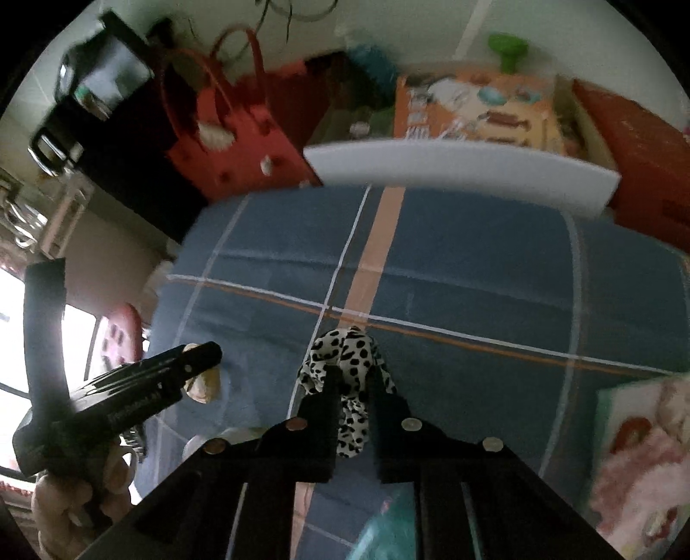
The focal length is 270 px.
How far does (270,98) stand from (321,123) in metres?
0.105

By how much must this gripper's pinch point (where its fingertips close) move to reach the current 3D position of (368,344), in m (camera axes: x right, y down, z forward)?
(0.009, -0.015, 0.011)

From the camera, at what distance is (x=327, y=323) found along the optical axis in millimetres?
253

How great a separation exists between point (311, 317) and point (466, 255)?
0.532 ft

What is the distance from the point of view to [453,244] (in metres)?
0.238

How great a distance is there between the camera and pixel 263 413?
244 mm

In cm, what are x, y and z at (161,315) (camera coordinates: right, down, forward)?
(-30.8, 2.0, 35.6)

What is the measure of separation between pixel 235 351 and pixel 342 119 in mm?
355

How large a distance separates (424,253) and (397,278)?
36 millimetres

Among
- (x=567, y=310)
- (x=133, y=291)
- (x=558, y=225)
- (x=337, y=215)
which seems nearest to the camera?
(x=567, y=310)

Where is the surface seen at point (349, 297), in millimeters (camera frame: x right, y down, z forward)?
(0, -6, 255)

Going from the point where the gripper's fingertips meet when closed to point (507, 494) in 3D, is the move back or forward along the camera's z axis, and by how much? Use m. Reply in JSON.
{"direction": "back", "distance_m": 0.081}

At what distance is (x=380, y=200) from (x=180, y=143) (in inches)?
15.20

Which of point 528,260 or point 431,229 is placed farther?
point 431,229

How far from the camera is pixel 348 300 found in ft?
0.834

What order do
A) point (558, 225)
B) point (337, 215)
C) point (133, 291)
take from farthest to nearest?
point (133, 291) → point (337, 215) → point (558, 225)

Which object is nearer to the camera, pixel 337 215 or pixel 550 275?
pixel 550 275

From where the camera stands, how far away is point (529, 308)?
193 mm

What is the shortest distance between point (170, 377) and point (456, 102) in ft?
1.426

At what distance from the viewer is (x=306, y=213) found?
31.6 cm

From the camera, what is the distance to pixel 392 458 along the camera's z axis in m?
0.067

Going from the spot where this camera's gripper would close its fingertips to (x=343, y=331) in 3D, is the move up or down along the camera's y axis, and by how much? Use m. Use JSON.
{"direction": "up", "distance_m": 0.020}

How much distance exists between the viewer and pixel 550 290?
0.190 metres

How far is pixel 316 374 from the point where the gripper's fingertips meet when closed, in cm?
2.7

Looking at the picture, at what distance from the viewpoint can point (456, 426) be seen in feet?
0.602

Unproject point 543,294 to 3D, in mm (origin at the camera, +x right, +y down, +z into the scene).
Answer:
(174, -9, 191)
